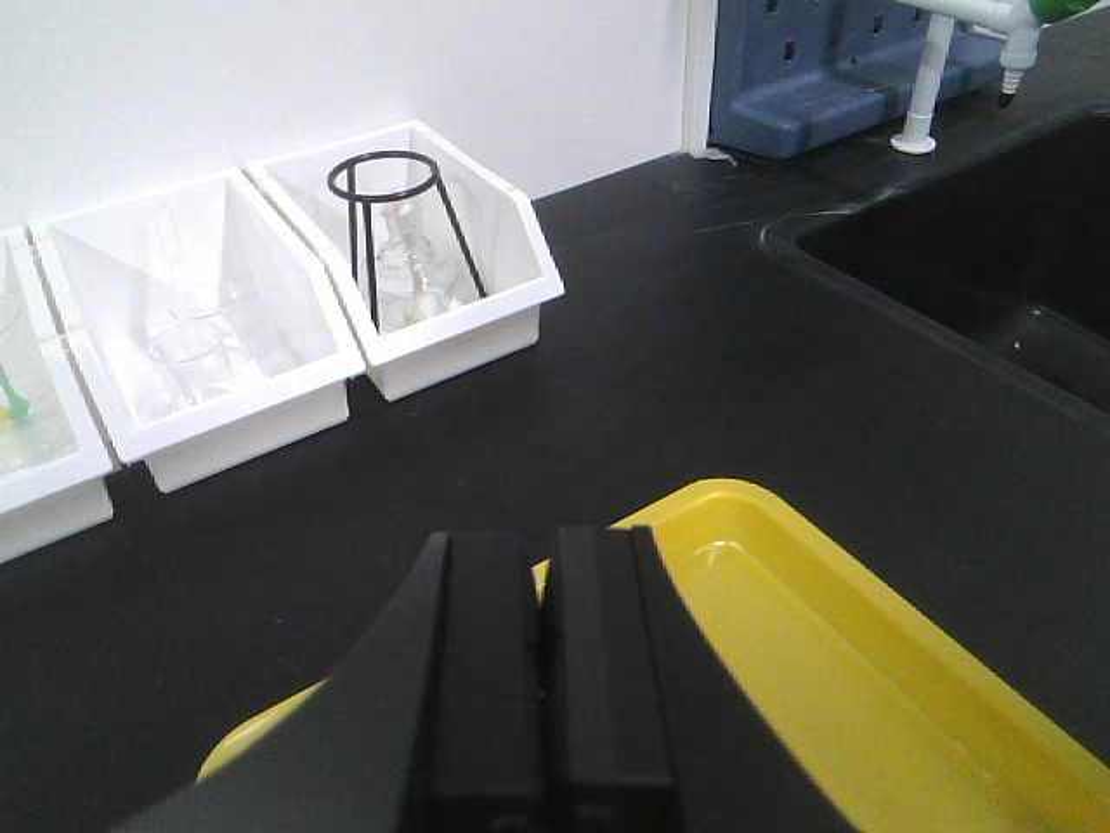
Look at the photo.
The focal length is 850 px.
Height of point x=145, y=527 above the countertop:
0 inches
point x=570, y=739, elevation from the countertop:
12 inches
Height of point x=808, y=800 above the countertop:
13 inches
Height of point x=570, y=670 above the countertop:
12 inches
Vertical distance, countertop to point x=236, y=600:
0 inches
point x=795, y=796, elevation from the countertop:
13 inches
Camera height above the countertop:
15 inches
